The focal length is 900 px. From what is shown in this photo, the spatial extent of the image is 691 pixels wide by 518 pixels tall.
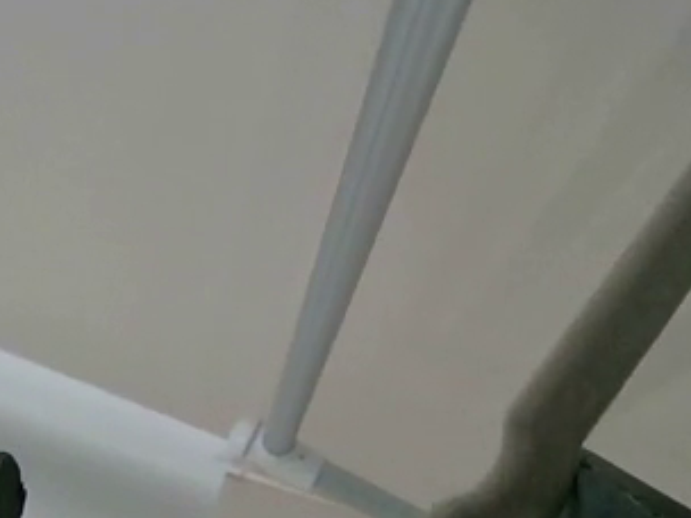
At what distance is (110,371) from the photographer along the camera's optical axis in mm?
910

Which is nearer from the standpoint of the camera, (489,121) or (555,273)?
(489,121)

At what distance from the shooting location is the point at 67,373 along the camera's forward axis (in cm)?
93.7

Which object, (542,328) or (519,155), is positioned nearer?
(519,155)

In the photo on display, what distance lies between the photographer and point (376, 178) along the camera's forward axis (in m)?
0.328

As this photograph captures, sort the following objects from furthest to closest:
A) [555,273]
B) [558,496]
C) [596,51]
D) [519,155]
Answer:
1. [555,273]
2. [519,155]
3. [596,51]
4. [558,496]

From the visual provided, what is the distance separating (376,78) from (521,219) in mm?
287

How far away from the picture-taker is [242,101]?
1.776ft

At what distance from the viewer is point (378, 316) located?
0.694 m

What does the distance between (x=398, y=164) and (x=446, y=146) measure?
0.670 ft

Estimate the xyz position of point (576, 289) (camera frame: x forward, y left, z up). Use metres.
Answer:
(0.594, -0.150, -0.021)

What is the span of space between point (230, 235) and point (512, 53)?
0.880 feet

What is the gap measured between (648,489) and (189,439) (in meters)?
0.853

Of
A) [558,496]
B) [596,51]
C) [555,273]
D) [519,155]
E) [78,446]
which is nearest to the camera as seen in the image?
[558,496]

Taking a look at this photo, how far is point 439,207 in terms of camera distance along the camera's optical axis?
56.8 centimetres

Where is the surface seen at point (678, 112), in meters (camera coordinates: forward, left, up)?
(0.454, -0.163, 0.071)

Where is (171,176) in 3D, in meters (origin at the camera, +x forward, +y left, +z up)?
(0.619, 0.119, 0.056)

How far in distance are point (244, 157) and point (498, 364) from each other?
0.860 ft

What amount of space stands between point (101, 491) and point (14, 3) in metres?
0.527

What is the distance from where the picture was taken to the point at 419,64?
27.5 cm

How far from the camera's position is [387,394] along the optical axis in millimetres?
794

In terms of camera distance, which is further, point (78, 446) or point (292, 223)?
point (78, 446)

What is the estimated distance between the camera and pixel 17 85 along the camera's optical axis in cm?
59.5
